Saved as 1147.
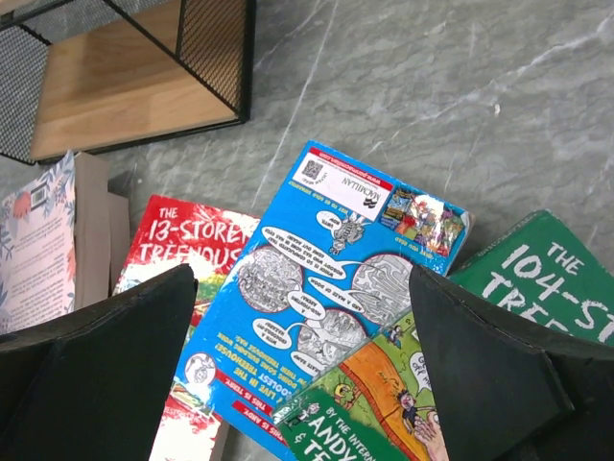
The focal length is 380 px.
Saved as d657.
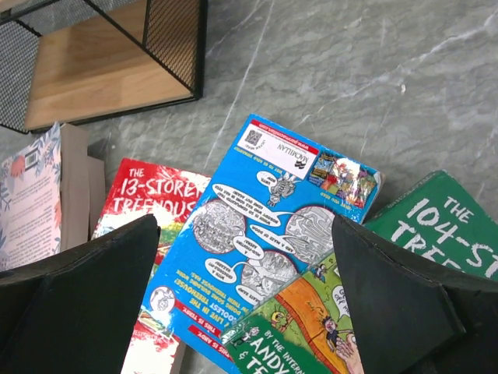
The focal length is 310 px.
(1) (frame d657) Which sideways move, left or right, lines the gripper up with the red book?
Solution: Left.
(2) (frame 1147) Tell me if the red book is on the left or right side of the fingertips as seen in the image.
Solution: Left.
